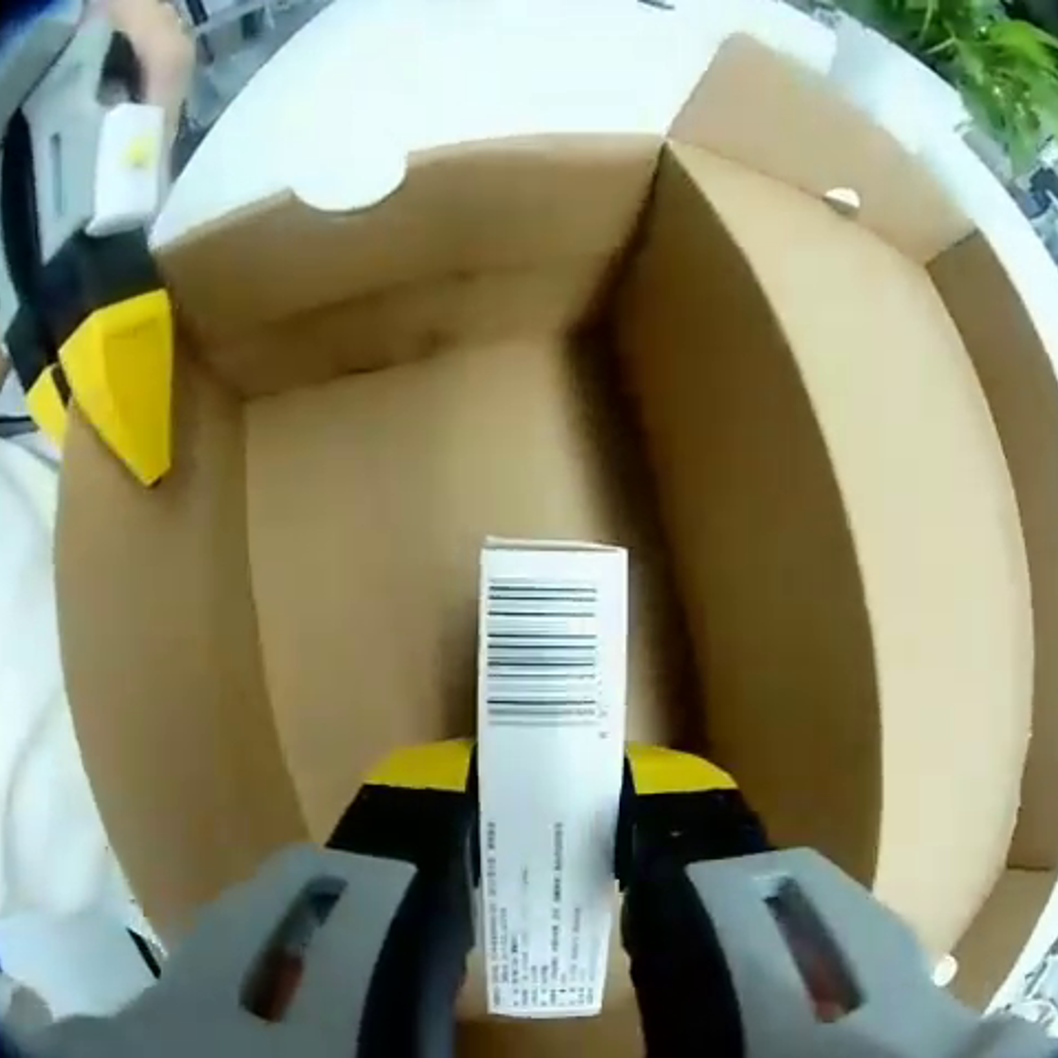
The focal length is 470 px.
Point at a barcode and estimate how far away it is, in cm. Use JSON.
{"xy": [543, 622], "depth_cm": 8.5}
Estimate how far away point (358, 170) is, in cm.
7.4
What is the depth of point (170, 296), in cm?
8.4
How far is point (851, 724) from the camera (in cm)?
6.7
